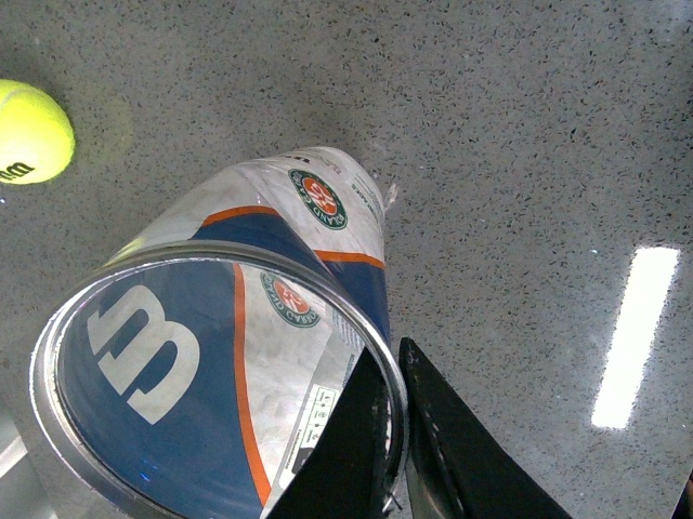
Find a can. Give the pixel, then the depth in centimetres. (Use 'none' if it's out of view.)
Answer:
(314, 205), 14 centimeters
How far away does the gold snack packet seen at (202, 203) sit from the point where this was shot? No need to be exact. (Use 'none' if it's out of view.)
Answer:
none
